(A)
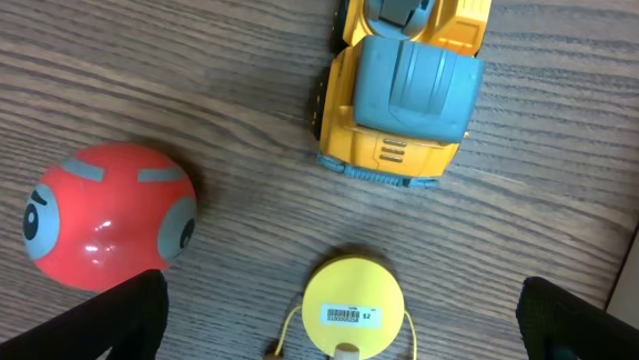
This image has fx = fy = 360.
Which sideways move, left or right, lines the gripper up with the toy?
left
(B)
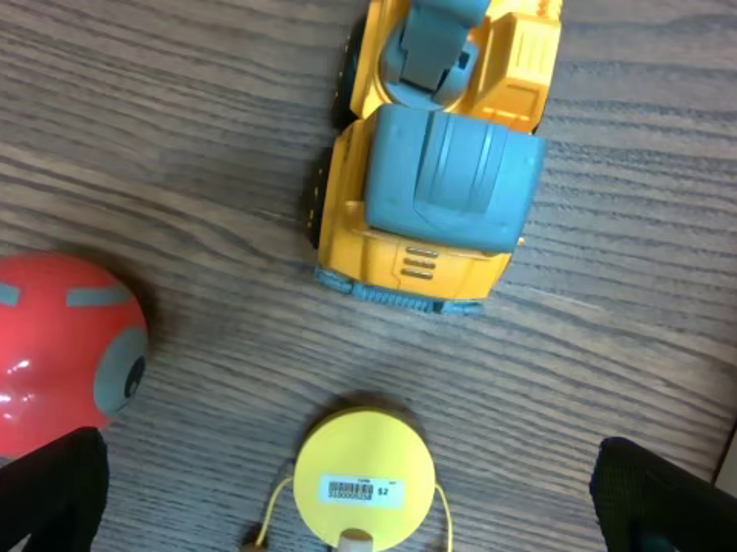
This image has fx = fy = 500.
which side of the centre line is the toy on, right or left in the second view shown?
left
